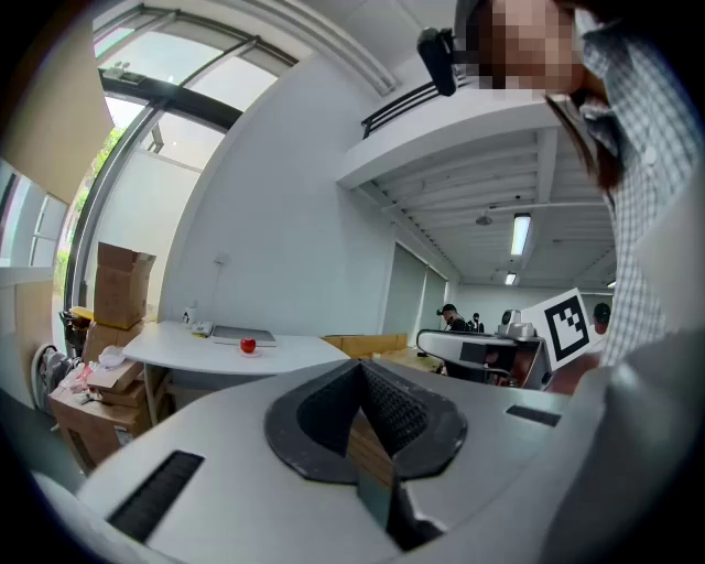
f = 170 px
Along the camera's viewing axis, the surface at 392,271 is 2.77 meters out.
The z-distance from the camera to the surface at 210,235 is 0.97 meters.
From the camera's viewpoint, the closer of the surface at 440,337 and the surface at 338,257 is the surface at 440,337.
The range from the camera to the surface at 451,259 is 3.89 meters.
The image puts the surface at 440,305 at a depth of 4.63 meters.
